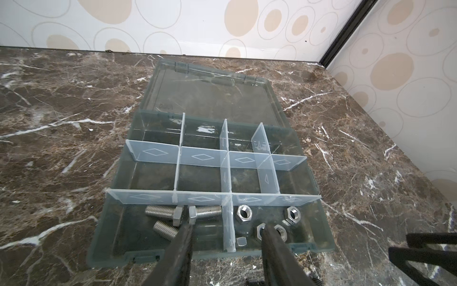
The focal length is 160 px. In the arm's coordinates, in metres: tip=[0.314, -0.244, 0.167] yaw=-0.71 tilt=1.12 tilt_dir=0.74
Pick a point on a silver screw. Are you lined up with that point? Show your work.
Silver screw: pixel (167, 231)
Spot straight below the gripper: (200, 253)
Offset right in the image ≈ -0.041 m
Offset up in the image ≈ 0.024 m
Image right, in the arm's axes = (cos(yaw), sin(yaw)) = (cos(-0.71), sin(-0.71)) = (0.758, -0.652)
Image up, in the arm's axes = (-sin(yaw), cos(yaw)) = (0.652, 0.758)
Move = offset right * image right + offset up * image up = -0.041 * (0.758, -0.652) + 0.024 * (0.652, 0.758) = (-0.015, 0.045) m
New position = tip + move = (0.314, -0.244) + (-0.015, 0.045) = (0.299, -0.199) m
Distance to move = sqrt((-0.015)^2 + 0.045^2) = 0.047 m
Lined up (within 0.02 m)? 0.047 >= 0.02, so no
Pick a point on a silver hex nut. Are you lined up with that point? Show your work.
Silver hex nut: pixel (292, 215)
Spot straight below the gripper: (200, 253)
Offset right in the image ≈ 0.158 m
Offset up in the image ≈ 0.055 m
Image right, in the arm's axes = (cos(yaw), sin(yaw)) = (cos(-0.71), sin(-0.71)) = (0.758, -0.652)
Image up, in the arm's axes = (-sin(yaw), cos(yaw)) = (0.652, 0.758)
Move = offset right * image right + offset up * image up = 0.158 * (0.758, -0.652) + 0.055 * (0.652, 0.758) = (0.156, -0.061) m
New position = tip + move = (0.314, -0.244) + (0.156, -0.061) = (0.470, -0.305) m
Distance to move = sqrt(0.156^2 + (-0.061)^2) = 0.168 m
Lined up (within 0.02 m)? 0.168 >= 0.02, so no
